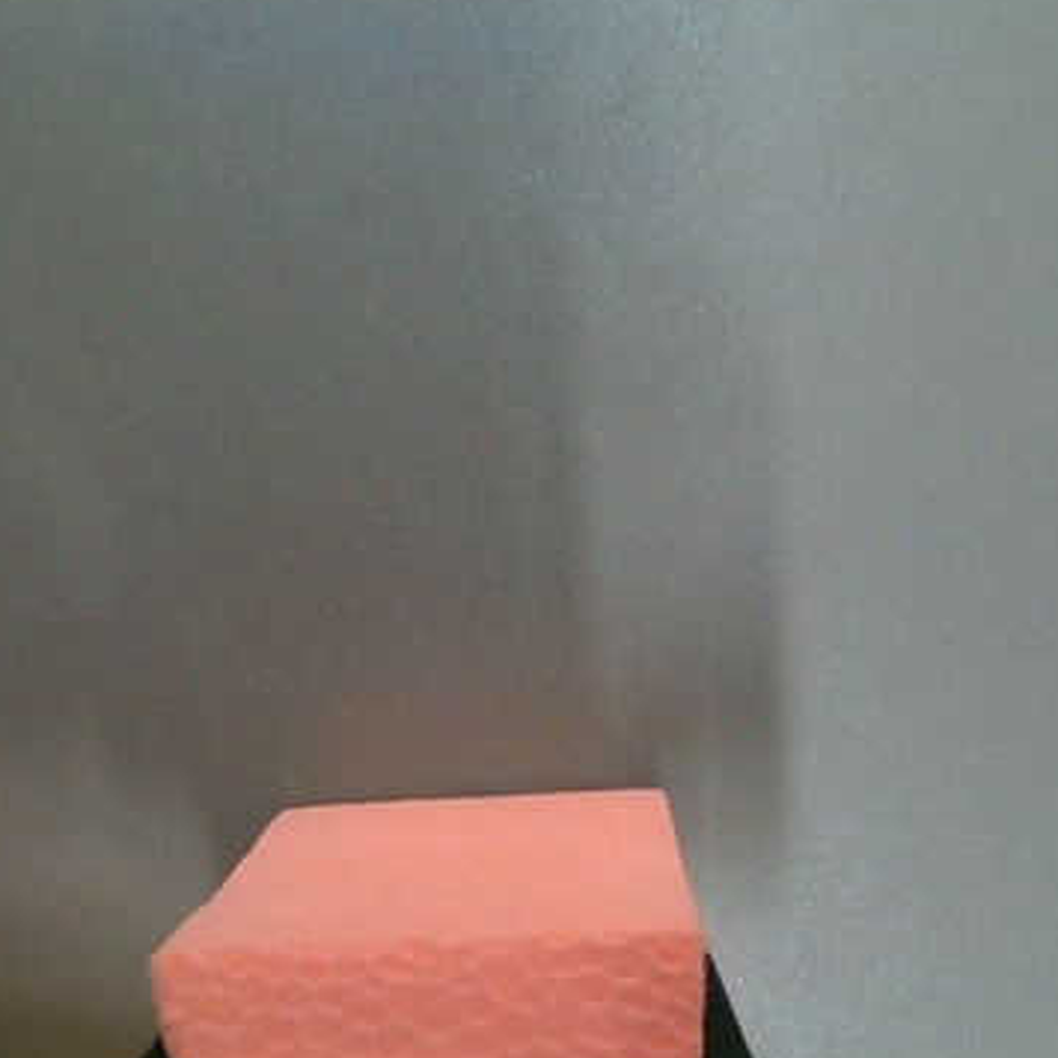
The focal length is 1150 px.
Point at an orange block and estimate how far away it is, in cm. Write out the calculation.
Pixel: (429, 1003)
Opposite edges: (164, 1038), (699, 1038)
Size in pixels = 699 - 164 = 535 px
Actual size ~ 5.5 cm
Distance = focal length * actual size / size in pixels = 1150 * 5.5 / 535 = 11.8 cm
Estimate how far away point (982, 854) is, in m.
0.180
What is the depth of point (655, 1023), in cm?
11.5
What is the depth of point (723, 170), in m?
0.179
